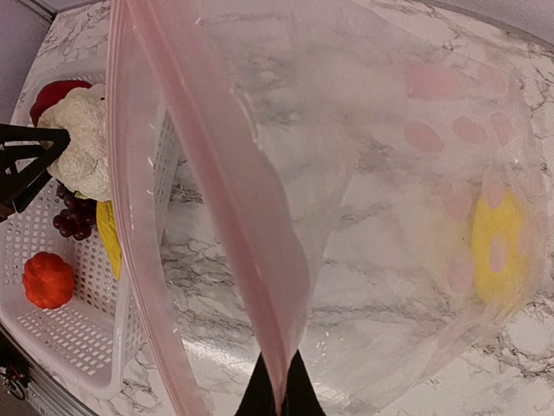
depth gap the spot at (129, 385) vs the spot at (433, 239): 2.5 in
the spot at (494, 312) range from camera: 9.5 in
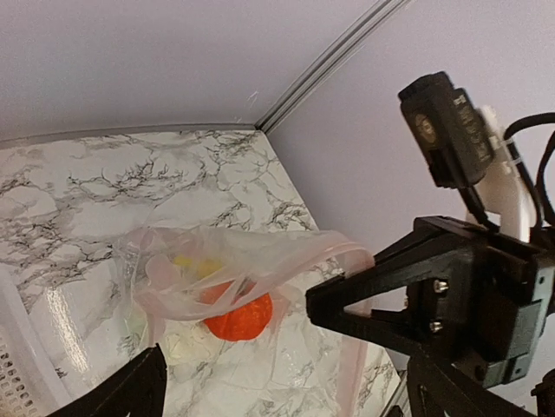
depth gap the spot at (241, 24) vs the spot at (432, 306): 10.9 in
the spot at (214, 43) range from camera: 16.1 in
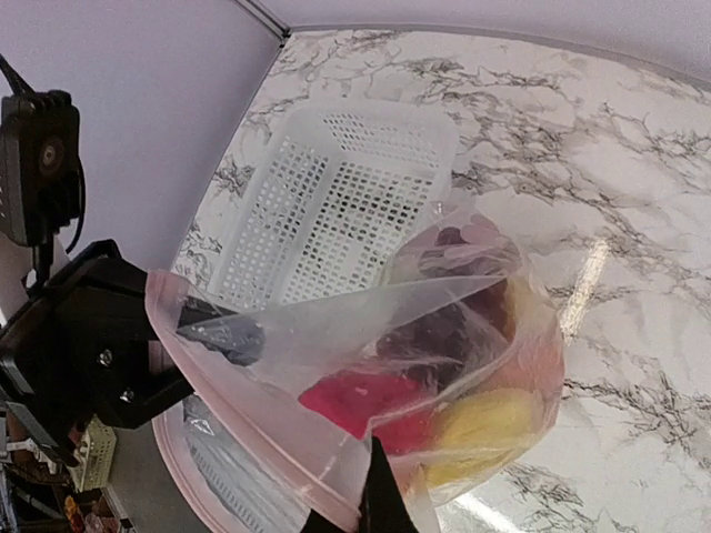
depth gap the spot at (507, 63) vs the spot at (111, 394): 12.1 in
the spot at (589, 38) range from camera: 14.7 in
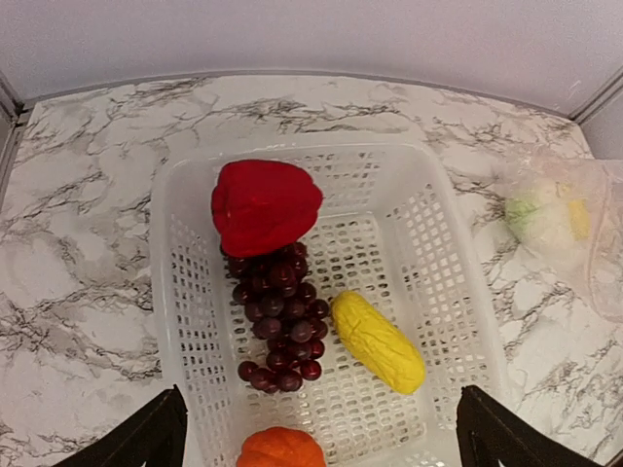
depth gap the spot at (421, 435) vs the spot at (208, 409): 2.7 in
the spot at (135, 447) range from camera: 2.5 in
